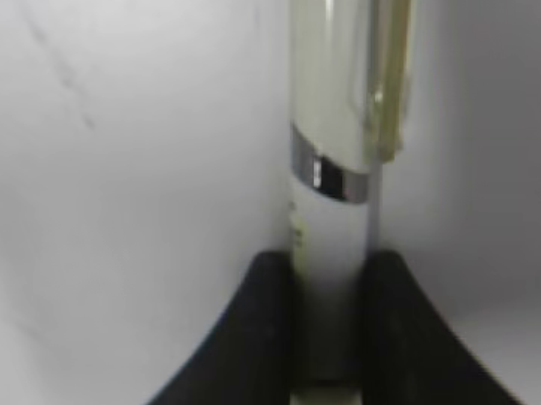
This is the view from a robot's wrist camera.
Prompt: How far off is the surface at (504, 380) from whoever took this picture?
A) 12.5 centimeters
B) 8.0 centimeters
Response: A

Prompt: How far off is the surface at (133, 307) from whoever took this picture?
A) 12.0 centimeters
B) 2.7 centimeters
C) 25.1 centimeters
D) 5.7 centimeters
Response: A

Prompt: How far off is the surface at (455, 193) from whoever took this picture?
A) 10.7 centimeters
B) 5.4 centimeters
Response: A

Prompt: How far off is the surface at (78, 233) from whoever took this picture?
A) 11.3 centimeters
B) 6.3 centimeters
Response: A

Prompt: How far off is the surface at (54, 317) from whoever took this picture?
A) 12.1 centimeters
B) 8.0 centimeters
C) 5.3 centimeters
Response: A

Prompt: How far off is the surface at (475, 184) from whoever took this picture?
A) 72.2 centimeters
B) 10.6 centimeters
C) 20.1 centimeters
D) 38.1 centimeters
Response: B

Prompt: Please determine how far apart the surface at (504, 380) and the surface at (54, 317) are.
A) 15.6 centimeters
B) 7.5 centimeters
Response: B

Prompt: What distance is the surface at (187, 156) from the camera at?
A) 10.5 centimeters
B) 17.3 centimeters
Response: A

